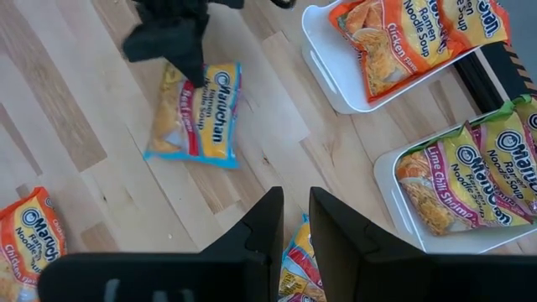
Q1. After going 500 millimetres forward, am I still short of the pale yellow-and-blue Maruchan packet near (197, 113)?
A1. No.

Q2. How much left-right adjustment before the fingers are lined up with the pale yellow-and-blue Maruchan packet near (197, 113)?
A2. Left 108 millimetres.

